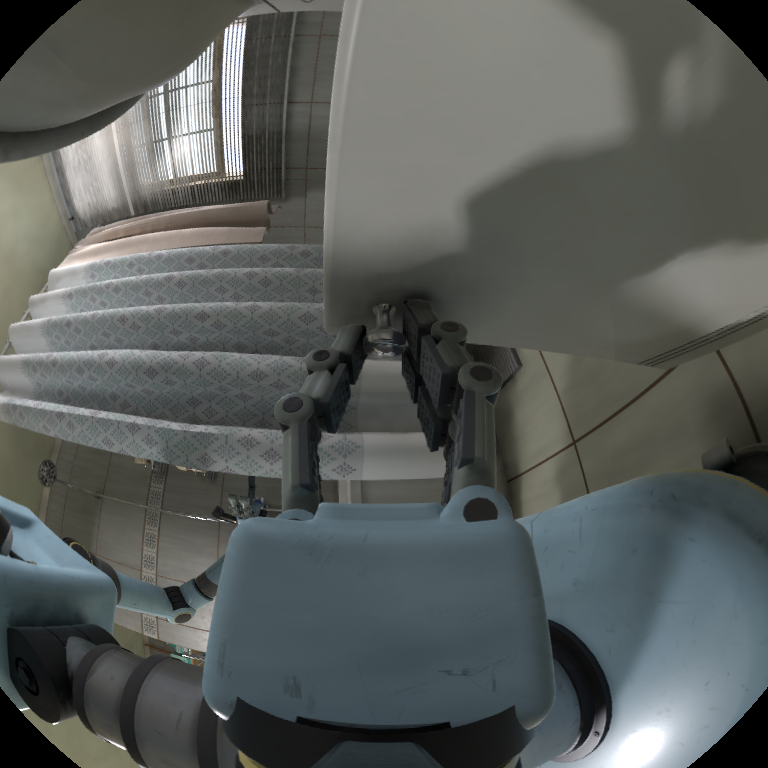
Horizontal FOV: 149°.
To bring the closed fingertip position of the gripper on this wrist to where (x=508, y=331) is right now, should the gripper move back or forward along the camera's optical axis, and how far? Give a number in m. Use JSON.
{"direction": "forward", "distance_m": 0.025}

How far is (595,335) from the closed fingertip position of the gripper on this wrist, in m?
0.149

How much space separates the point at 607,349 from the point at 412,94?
23.2 cm

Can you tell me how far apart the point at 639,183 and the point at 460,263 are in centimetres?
7.6

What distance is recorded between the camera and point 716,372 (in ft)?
0.669

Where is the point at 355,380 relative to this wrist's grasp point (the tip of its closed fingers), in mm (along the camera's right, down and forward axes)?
(-14, 16, -8)

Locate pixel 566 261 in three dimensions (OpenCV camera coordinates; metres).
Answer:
(0.075, -0.050, 0.098)

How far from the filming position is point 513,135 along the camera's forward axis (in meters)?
0.050

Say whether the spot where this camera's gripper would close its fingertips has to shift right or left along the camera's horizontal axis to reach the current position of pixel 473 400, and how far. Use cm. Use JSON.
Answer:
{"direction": "right", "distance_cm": 2.6}

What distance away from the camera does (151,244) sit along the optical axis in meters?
0.873

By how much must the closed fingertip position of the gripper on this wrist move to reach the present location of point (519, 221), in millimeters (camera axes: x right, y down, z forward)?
(45, -36, -64)

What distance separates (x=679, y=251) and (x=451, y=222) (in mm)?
107

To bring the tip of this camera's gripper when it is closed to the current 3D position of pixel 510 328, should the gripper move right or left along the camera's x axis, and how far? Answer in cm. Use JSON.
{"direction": "right", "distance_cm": 7.6}

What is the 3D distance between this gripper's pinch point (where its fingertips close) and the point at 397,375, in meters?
0.522

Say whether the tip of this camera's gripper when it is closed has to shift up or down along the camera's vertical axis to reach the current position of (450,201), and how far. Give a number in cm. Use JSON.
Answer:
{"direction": "up", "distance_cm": 3.7}

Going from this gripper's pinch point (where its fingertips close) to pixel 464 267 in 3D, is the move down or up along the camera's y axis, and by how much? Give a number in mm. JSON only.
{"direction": "up", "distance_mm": 29}

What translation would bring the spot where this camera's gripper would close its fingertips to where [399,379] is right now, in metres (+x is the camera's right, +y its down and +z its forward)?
(0.035, 0.008, 0.522)

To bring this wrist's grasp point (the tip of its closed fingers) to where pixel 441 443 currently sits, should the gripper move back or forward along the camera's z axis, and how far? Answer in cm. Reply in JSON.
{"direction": "back", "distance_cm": 2.2}

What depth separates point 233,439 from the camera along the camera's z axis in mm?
531

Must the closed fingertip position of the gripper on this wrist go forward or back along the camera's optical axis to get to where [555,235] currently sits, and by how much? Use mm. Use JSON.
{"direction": "back", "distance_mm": 60}
